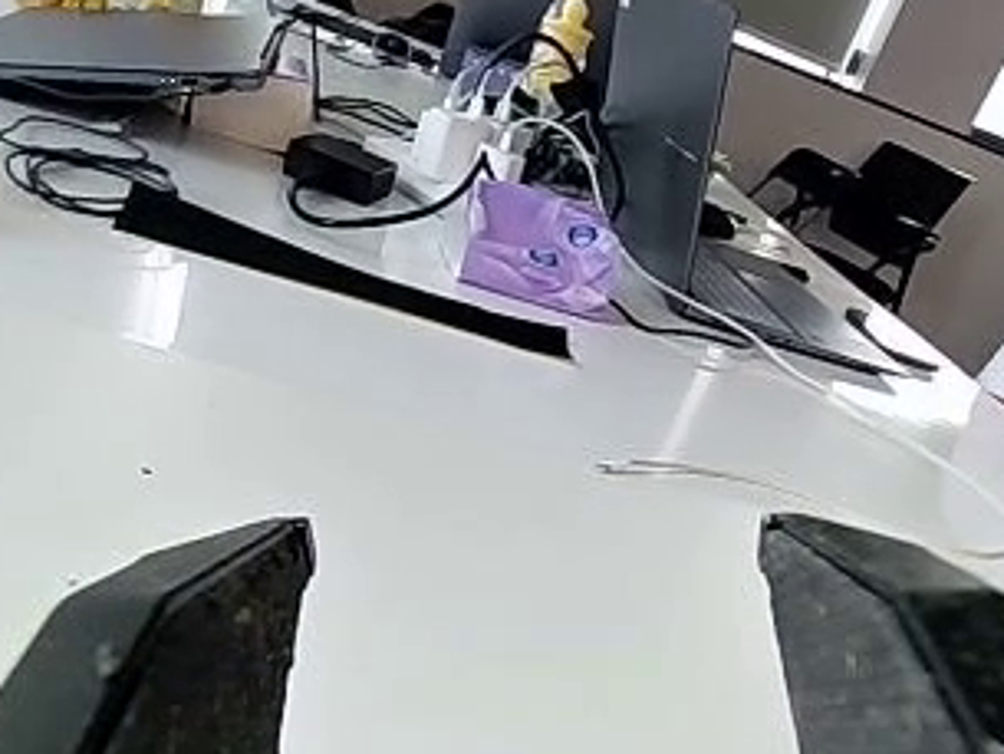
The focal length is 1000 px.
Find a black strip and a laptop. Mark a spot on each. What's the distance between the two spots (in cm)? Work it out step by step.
Black strip: at (159, 215), depth ≈ 58.8 cm
Laptop: at (669, 54), depth ≈ 87.2 cm
Difference across the image ≈ 40.6 cm
Depth difference = 87.2 − 58.8 = 28.4 cm
Straight-line distance = √(difference across the image² + depth difference²) = √(40.6² + 28.4²) = 49.5 cm
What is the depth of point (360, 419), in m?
0.474
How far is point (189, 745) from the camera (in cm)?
7.2
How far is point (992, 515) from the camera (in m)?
0.699
